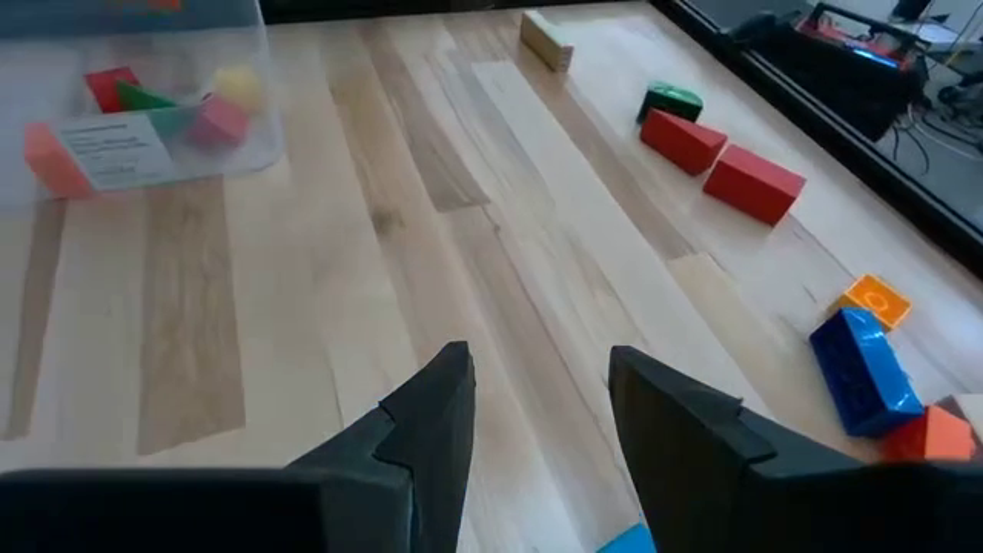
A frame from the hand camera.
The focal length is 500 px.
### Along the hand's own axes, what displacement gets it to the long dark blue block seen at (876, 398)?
Right 18.5 centimetres, down 9.3 centimetres, forward 12.3 centimetres.

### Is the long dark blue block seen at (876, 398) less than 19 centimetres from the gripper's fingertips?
No.

